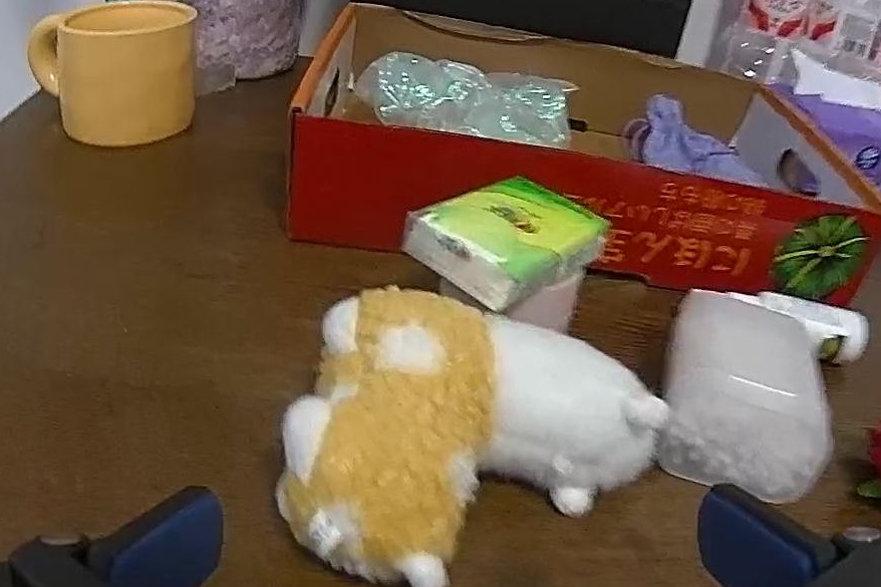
> which way must the yellow mug travel sideways to end up centred in the photo?
right
> Is the green tissue pack small enough across to fit between gripper fingers set to 0.1 metres?
yes
> Which way must the purple cloth at column 679, row 145 move to reach the green tissue pack, left or right?
left
> The yellow mug doesn't move, so does the green tissue pack have to travel farther from the camera or closer to the camera to get to it?
farther
> Answer down or up: on screen, which way is the yellow-and-white plush toy from the yellow mug?
down
> Toward which side of the frame must the yellow mug be moved to get to the red cardboard box at column 418, row 166? Say left or right.
right
